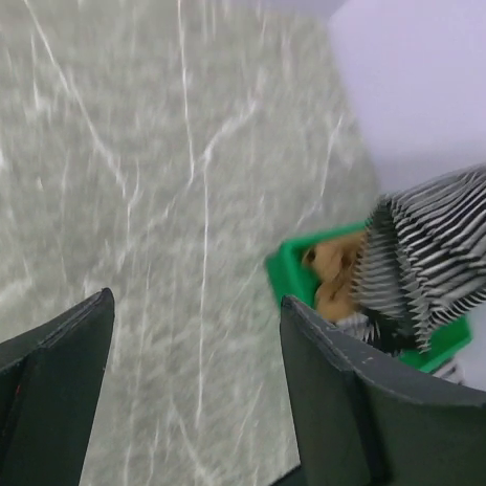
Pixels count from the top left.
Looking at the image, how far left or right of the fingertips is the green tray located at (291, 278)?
Right: 0.10 metres
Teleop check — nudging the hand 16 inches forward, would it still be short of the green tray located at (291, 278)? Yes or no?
No
